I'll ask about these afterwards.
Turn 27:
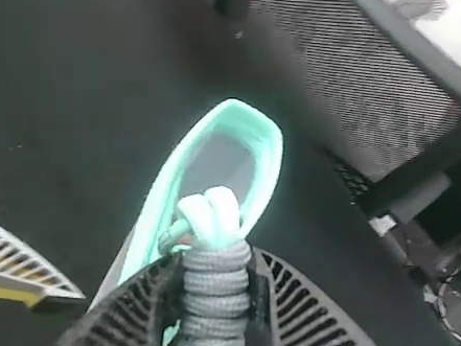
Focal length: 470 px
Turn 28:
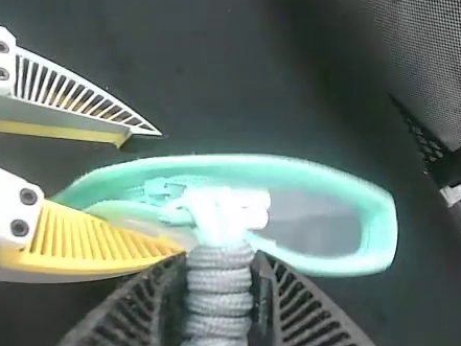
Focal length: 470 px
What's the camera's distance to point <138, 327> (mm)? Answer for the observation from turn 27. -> 98
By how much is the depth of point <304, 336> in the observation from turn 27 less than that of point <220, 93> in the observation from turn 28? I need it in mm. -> 358
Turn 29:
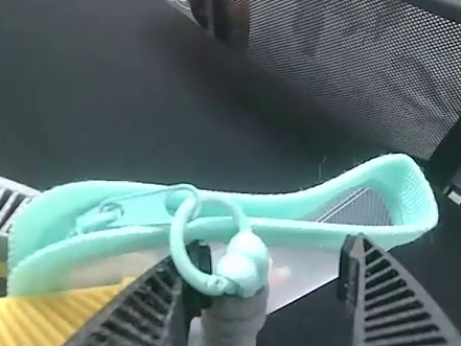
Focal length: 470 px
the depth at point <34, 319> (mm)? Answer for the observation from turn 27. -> 323
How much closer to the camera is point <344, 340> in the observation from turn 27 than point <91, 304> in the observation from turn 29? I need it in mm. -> 40
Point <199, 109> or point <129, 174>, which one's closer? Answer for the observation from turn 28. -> point <129, 174>
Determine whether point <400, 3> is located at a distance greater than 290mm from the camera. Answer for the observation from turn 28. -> yes
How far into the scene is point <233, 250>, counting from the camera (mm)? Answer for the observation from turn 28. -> 130
